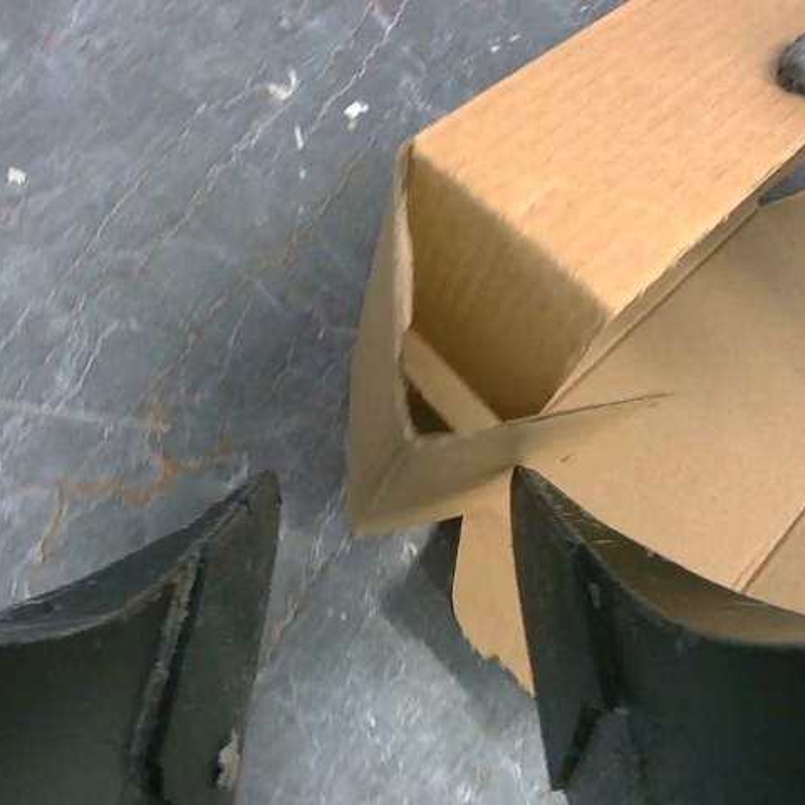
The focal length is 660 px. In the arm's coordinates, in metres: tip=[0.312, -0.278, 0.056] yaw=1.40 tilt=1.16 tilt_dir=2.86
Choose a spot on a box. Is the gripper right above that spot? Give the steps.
Box: at (591, 311)
Spot straight below the gripper: (392, 490)
Error right in the image ≈ 0.020 m
Error up in the image ≈ 0.022 m
Image right, in the arm's axes = (cos(yaw), sin(yaw)) = (cos(1.40), sin(1.40)) = (0.170, 0.985)
Image up, in the arm's axes = (-sin(yaw), cos(yaw)) = (-0.985, 0.170)
Move = error right · image right + error up · image up = 0.020 · (0.170, 0.985) + 0.022 · (-0.985, 0.170) = (-0.018, 0.023) m
New position = tip + move = (0.312, -0.278) + (-0.018, 0.023) = (0.294, -0.255) m
Length of the move = √((-0.018)² + 0.023²) = 0.029 m
Lined up (within 0.02 m)? 0.029 ≥ 0.02, so no
